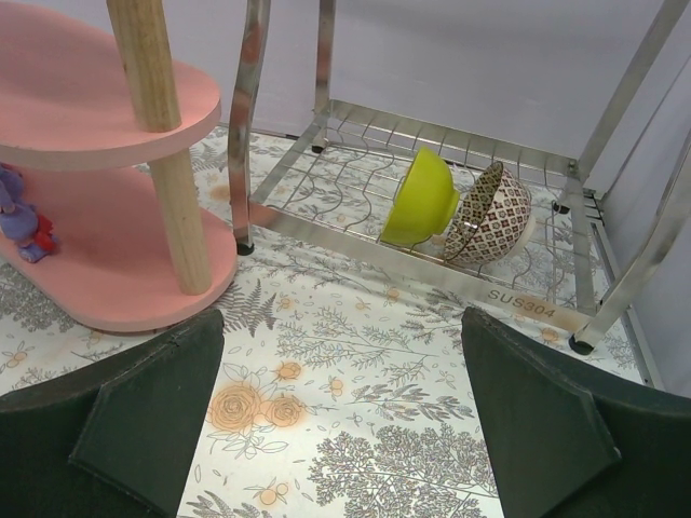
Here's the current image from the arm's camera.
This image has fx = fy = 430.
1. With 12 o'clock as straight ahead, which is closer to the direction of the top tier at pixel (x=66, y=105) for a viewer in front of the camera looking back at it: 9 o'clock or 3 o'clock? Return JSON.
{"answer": "3 o'clock"}
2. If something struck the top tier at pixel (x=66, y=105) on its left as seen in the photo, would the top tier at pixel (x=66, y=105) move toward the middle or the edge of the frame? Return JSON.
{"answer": "the middle"}
